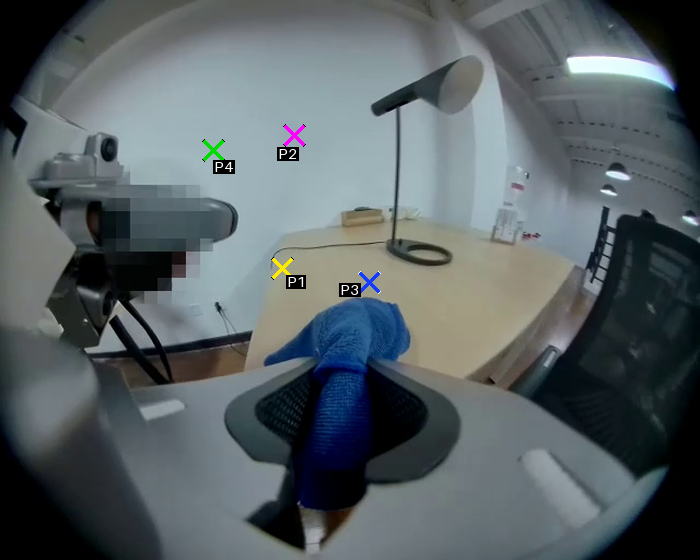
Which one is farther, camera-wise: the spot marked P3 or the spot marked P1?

the spot marked P1

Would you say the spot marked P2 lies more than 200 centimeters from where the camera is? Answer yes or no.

no

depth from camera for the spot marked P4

63.2 centimeters

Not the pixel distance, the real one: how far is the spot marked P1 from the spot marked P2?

83.1 centimeters

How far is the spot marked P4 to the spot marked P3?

111.0 centimeters

